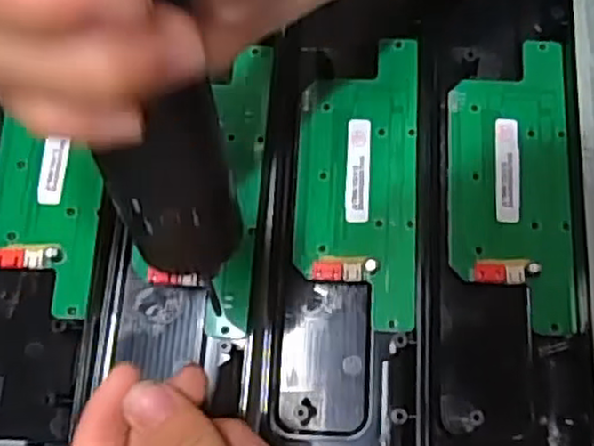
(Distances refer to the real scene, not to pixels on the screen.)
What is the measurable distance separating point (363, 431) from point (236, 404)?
2.17 inches

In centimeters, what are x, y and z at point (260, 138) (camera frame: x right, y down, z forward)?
(-1.7, -3.9, 32.8)

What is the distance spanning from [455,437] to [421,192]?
10.7cm

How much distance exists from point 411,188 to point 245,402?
0.119 metres

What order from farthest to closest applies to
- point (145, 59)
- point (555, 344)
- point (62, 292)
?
1. point (62, 292)
2. point (555, 344)
3. point (145, 59)

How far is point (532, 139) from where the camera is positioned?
1.024 feet

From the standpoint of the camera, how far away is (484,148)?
31.3 centimetres

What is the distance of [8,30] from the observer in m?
0.136

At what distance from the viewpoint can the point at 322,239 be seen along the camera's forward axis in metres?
0.310

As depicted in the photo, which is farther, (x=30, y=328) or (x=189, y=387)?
(x=30, y=328)

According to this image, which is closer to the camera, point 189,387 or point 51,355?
point 189,387

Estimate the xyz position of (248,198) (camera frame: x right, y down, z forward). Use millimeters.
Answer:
(-22, -11, 322)

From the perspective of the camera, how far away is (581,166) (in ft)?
1.024

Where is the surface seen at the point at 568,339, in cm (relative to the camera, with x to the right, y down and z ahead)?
(11.5, 4.9, 28.8)

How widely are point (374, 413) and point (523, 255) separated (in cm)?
9.4

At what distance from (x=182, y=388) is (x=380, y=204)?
0.123m

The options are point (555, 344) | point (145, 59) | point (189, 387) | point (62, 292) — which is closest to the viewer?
point (145, 59)

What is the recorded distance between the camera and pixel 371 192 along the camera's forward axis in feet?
1.036

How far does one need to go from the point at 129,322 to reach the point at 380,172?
130mm

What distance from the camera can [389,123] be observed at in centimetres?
32.2

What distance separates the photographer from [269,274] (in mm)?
321

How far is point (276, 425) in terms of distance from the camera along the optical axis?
0.983 feet

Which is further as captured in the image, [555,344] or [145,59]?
[555,344]
